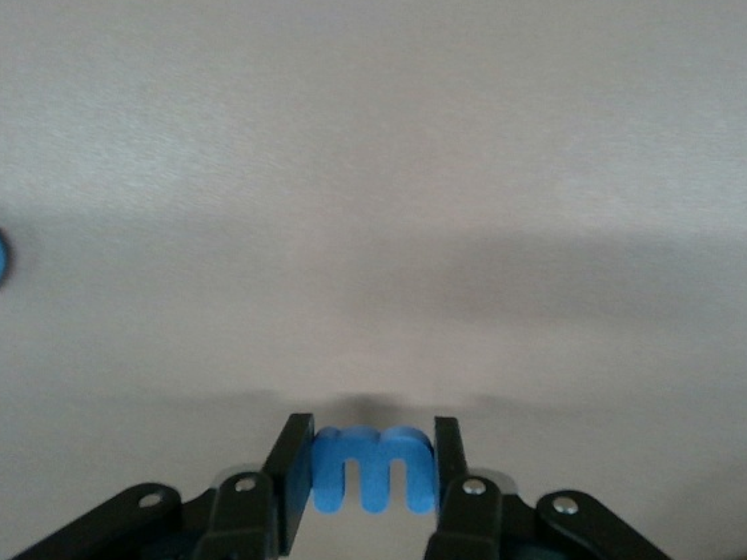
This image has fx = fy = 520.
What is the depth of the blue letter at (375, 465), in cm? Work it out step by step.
Actual size ≈ 2.5 cm
Opposite edges: (375, 430), (375, 514)
Size in pixels = 514 − 430 = 84 px
Depth = focal length × actual size / size in pixels = 520 × 2.5 / 84 = 15.5 cm
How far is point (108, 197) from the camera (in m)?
0.174
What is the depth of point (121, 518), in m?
0.102
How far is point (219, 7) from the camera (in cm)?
17.0
